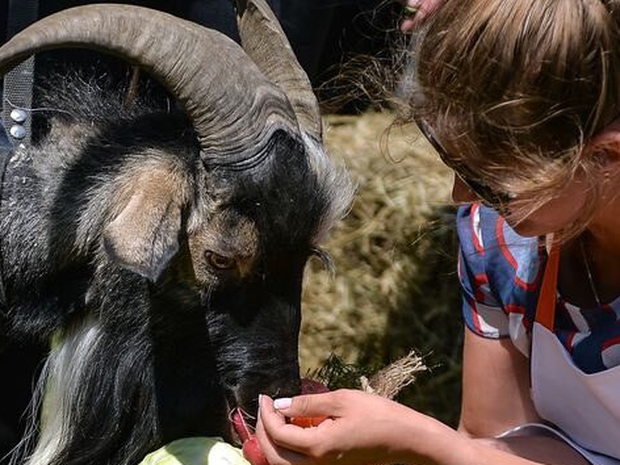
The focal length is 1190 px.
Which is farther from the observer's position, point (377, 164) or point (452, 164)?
point (377, 164)

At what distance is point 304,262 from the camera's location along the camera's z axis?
287cm

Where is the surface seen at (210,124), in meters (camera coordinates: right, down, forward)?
(-0.23, -0.25, 2.74)

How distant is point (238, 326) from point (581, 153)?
96 centimetres

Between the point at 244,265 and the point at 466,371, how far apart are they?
0.75m

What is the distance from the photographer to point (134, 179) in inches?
111

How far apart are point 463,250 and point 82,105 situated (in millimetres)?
1060

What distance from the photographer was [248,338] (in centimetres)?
282

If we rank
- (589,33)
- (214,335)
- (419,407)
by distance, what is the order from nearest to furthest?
(589,33) < (214,335) < (419,407)

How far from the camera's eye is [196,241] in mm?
2772

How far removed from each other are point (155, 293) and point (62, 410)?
0.45m

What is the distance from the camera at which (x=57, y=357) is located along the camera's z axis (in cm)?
298

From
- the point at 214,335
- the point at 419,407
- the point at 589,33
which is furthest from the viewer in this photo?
the point at 419,407

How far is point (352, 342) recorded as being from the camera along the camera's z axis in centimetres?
464

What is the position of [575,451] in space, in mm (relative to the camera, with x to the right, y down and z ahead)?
(672, 552, 2971)

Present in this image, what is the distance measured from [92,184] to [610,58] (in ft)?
4.18

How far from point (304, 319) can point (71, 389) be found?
5.96 feet

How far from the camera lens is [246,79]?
2764 millimetres

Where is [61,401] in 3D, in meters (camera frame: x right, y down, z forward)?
(-0.63, 0.43, 3.01)

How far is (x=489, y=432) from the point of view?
123 inches

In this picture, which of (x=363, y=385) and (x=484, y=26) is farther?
(x=363, y=385)

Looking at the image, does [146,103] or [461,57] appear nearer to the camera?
[461,57]

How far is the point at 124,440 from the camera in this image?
2.96 meters
